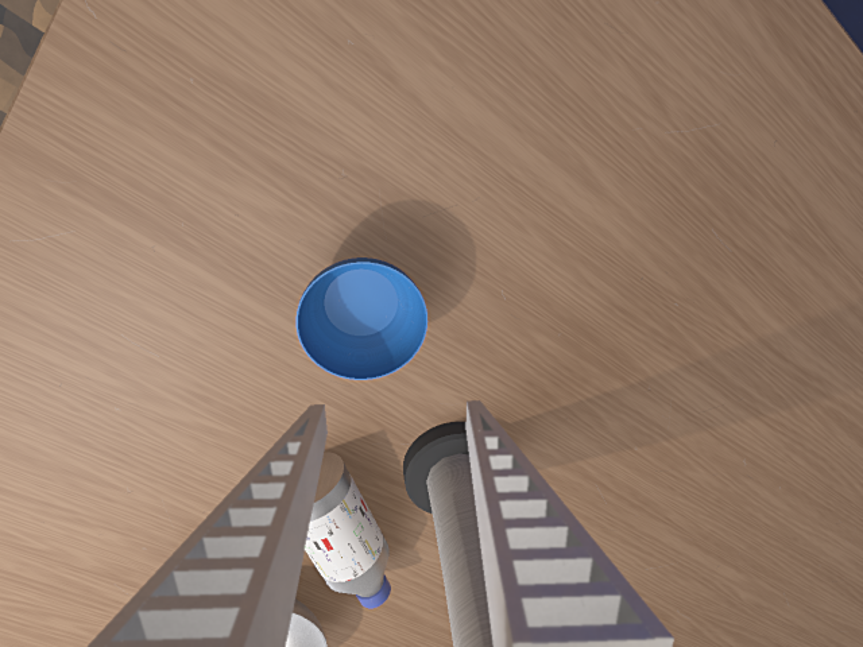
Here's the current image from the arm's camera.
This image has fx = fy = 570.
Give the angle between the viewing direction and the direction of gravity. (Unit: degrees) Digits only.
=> 27
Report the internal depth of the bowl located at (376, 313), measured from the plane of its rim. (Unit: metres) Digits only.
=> 0.034
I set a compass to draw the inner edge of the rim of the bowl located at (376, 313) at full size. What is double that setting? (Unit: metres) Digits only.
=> 0.085
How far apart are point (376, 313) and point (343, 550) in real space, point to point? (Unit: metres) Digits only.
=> 0.190
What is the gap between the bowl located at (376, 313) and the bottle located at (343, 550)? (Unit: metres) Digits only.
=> 0.087
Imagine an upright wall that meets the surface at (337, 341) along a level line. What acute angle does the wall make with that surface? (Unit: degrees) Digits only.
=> 41
